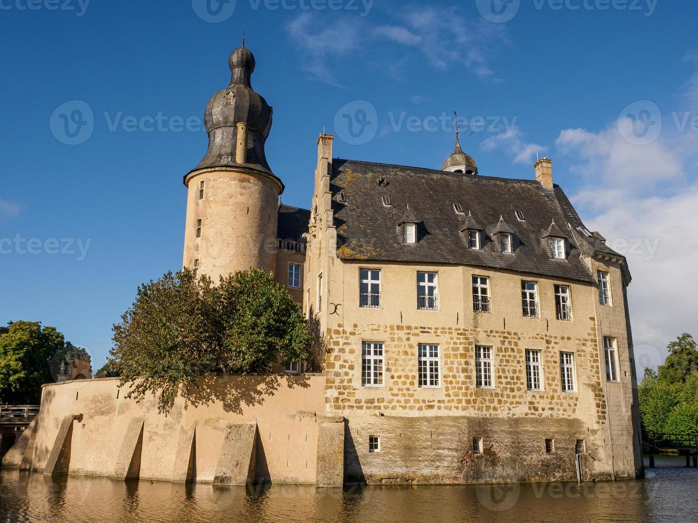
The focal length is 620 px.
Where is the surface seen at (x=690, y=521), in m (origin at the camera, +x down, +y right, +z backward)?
(7.30, 9.56, -17.36)

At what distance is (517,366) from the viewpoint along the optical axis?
27.9 metres

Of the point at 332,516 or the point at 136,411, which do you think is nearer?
the point at 332,516

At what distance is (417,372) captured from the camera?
26750 millimetres

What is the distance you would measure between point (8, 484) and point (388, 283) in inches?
747

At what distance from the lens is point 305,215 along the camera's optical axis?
43.3m

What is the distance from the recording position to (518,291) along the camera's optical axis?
94.8 feet

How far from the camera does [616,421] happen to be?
29.1 m

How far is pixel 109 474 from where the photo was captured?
29.1 metres

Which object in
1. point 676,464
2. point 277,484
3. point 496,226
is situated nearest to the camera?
point 277,484

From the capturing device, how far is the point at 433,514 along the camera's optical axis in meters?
18.4

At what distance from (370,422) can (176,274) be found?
11.0 m

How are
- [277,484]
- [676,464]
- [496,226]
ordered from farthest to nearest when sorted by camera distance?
1. [676,464]
2. [496,226]
3. [277,484]

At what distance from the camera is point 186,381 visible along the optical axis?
26188mm

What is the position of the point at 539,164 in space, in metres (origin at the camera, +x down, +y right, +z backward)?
(-5.64, 11.01, -35.88)

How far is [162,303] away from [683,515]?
822 inches

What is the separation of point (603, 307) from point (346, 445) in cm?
1457

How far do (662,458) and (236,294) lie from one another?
39.6m

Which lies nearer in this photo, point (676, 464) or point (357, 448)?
point (357, 448)

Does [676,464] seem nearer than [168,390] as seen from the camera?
No

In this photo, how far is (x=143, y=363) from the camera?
85.6 feet

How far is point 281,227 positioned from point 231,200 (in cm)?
661

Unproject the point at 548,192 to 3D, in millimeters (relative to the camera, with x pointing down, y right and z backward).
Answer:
(-3867, 11224, -34906)
